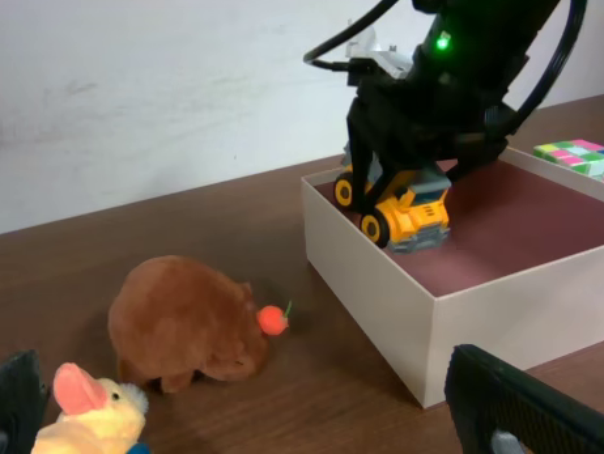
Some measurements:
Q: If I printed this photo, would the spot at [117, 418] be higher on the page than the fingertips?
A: no
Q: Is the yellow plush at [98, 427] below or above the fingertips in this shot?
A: below
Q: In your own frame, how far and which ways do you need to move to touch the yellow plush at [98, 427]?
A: left 8.6 centimetres, down 14.0 centimetres and forward 9.3 centimetres
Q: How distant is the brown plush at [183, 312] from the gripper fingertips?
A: approximately 19.5 centimetres
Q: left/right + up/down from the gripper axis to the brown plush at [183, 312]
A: left 4.4 centimetres and down 10.8 centimetres
